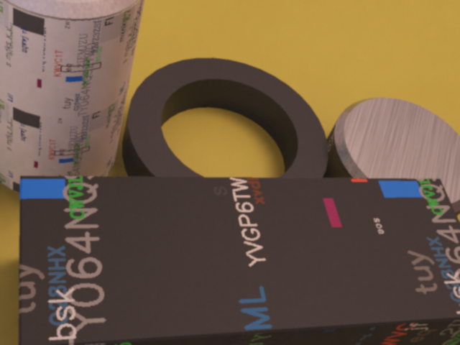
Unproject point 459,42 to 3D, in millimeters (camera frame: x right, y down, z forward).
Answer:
(175, -99, 509)

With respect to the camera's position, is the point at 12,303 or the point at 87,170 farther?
the point at 87,170

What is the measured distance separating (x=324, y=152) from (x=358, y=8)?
0.598 feet

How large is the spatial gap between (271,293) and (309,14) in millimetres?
281

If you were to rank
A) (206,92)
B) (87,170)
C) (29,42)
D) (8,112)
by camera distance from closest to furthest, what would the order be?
(29,42) → (8,112) → (87,170) → (206,92)

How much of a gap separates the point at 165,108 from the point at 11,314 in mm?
137

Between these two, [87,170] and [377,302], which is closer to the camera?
[377,302]

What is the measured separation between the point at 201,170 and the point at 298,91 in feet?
0.324

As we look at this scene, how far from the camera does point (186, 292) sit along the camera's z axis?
0.809ft

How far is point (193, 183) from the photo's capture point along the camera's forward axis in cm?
27.9

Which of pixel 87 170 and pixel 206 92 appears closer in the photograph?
pixel 87 170

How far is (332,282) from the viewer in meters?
0.266

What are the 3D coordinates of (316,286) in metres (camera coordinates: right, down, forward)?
(0.034, 0.045, 0.263)

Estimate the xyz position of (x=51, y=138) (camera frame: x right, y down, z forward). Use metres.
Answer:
(-0.078, -0.015, 0.291)

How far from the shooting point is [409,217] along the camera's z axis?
0.976ft

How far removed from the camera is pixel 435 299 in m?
0.273

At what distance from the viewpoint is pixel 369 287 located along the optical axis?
269 millimetres

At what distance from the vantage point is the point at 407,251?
0.285m

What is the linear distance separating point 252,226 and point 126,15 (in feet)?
0.319

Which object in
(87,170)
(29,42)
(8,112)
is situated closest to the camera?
(29,42)

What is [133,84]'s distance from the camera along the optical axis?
0.395 meters

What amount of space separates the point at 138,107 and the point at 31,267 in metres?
0.135

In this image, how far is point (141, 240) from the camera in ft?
0.839
